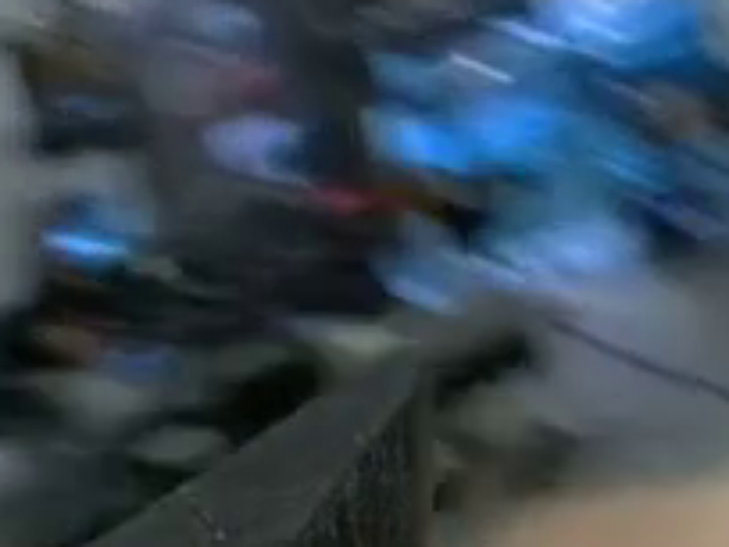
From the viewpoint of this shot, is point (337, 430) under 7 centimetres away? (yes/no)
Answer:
no
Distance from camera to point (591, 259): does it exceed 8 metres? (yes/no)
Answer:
no
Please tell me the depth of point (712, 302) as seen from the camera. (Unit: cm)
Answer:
around 449.9 centimetres
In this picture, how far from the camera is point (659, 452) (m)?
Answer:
around 3.144 metres
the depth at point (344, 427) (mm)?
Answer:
around 88 millimetres
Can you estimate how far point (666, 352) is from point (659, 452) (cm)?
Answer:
around 106.8 centimetres
